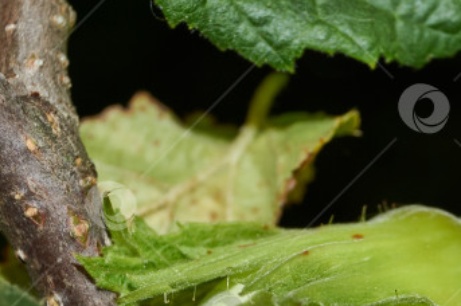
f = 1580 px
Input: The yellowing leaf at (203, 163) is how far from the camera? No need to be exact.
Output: 13 cm
